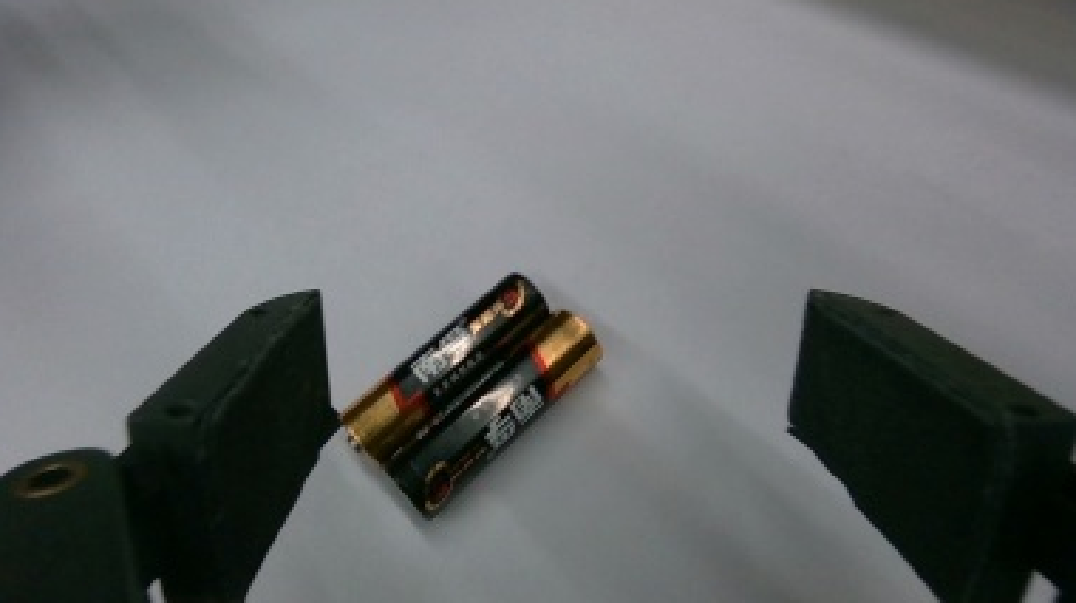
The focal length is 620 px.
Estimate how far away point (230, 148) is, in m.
0.188
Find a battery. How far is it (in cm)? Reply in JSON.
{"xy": [420, 389], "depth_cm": 12.6}
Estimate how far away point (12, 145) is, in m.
0.202
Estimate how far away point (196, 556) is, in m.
0.063
